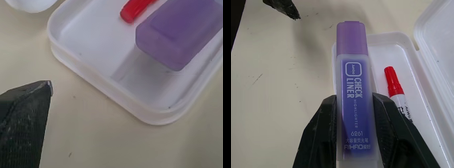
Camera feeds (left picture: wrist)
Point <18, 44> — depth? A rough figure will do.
It's about 19 cm away.
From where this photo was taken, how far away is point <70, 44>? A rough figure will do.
Roughly 18 cm from the viewpoint.
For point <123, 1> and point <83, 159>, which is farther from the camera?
Point <123, 1> is deeper.
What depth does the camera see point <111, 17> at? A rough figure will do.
19 cm or so.
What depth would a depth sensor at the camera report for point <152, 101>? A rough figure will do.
I'd estimate 16 cm.
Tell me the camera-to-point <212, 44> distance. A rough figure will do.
That's 18 cm.
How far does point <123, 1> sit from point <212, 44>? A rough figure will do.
Just about 6 cm.
